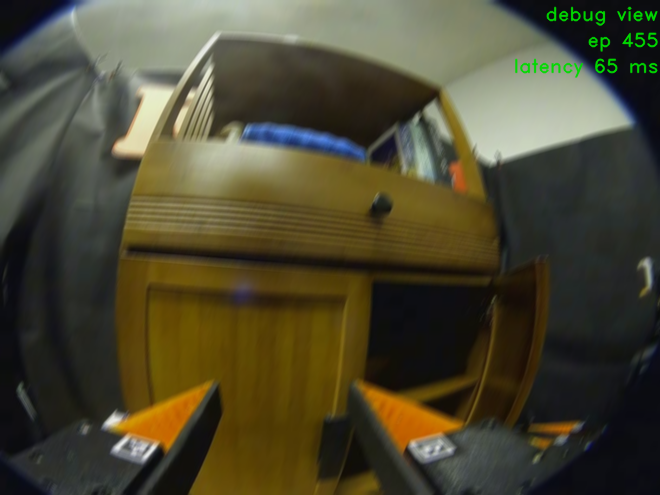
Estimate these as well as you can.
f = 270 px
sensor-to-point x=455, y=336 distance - 44.1cm.
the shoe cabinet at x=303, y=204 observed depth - 26.8cm.
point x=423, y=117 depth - 59.6cm.
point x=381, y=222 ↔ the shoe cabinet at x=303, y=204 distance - 9.5cm.
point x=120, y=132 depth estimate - 48.0cm.
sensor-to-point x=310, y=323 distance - 26.4cm.
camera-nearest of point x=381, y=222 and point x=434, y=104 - Point x=381, y=222.
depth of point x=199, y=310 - 21.9cm.
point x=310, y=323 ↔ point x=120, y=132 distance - 75.3cm.
